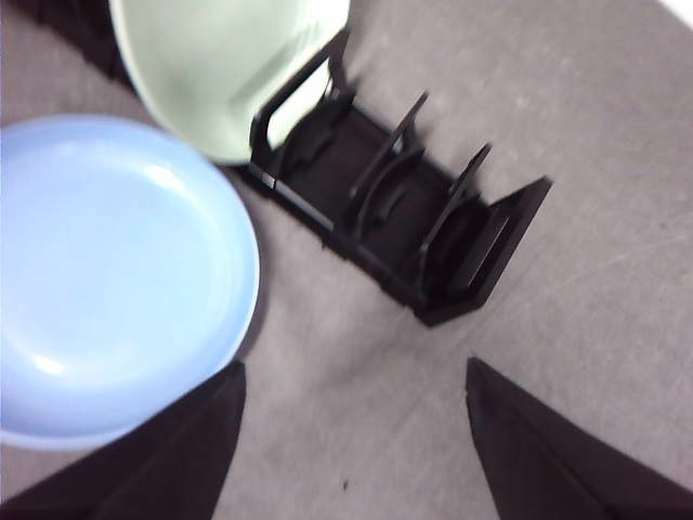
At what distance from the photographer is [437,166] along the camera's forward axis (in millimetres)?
407

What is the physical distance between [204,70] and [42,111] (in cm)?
12.2

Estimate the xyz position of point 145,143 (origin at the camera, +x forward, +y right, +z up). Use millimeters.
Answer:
(332, -142, 78)

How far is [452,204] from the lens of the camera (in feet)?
1.07

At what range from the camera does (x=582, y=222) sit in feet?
1.51

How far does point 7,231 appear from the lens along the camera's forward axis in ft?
1.01

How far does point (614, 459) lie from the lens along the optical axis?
7.6cm

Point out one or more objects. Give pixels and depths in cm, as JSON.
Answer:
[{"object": "blue plate", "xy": [114, 271], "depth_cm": 31.9}]

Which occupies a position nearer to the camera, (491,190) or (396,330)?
(396,330)

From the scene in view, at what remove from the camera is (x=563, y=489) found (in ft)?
0.24

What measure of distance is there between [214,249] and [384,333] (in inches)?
5.44

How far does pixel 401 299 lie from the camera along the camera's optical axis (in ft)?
1.23

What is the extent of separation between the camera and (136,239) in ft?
1.08

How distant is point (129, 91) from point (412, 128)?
21.4 cm

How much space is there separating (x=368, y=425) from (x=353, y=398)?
0.02 meters

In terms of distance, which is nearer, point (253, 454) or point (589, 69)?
point (253, 454)

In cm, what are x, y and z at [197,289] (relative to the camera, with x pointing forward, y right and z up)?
(33.0, -10.6, -2.1)

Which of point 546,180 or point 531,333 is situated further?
point 531,333
